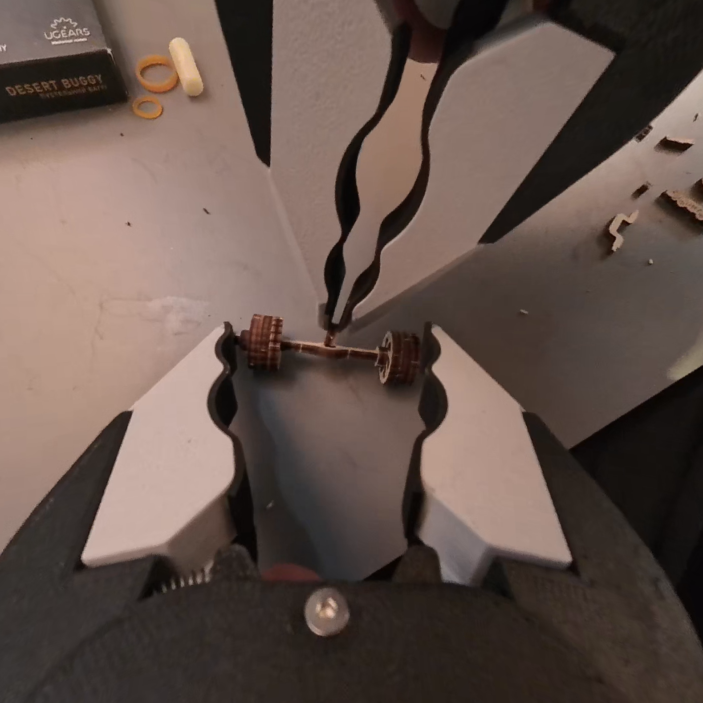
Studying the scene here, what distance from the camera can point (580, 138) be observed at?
7.6 centimetres

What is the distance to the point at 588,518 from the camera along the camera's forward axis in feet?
0.22

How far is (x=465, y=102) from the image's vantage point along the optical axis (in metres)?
0.07

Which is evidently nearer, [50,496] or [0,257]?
[50,496]

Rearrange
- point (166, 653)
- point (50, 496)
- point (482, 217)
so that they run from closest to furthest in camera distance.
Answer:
1. point (166, 653)
2. point (50, 496)
3. point (482, 217)

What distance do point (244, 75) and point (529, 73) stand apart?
0.06 metres

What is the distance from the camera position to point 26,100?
0.501ft

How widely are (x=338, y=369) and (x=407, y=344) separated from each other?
32 millimetres

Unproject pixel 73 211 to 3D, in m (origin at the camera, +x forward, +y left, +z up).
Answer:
(0.151, 0.122, 0.061)

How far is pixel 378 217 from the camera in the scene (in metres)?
0.18

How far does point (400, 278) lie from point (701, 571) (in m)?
0.17

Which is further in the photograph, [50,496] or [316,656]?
[50,496]

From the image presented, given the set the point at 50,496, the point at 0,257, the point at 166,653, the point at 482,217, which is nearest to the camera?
the point at 166,653

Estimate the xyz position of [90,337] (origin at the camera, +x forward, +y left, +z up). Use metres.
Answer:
(0.138, 0.106, 0.006)

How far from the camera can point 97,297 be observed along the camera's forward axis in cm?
14.3

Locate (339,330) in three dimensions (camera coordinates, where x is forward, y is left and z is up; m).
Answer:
(0.138, 0.005, 0.008)

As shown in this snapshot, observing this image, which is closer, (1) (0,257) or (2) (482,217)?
(2) (482,217)

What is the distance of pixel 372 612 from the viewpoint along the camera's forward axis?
0.158 feet

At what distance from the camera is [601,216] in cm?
20.6

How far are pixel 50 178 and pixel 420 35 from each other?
161 millimetres

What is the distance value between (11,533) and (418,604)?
0.15 metres

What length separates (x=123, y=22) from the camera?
0.604 feet
